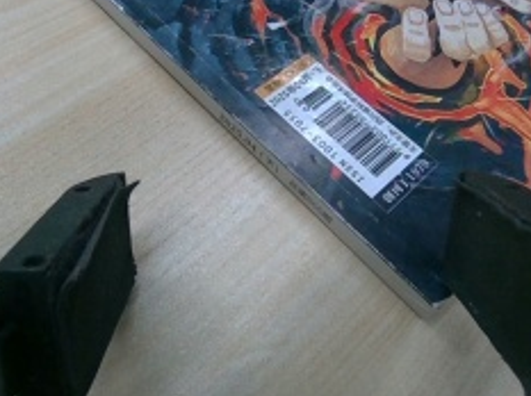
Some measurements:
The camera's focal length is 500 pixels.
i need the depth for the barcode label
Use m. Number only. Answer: 0.121
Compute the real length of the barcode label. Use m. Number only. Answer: 0.039
